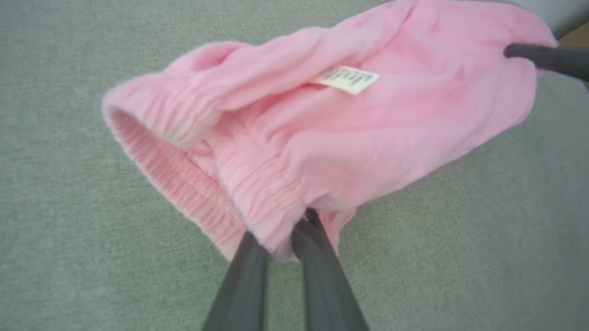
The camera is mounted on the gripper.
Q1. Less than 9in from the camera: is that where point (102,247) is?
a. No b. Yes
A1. b. Yes

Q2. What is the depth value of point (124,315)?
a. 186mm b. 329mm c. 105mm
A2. c. 105mm

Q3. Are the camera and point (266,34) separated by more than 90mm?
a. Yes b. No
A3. a. Yes

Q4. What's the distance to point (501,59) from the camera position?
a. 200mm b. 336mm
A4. a. 200mm

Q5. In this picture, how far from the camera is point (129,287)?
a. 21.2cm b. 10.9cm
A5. b. 10.9cm

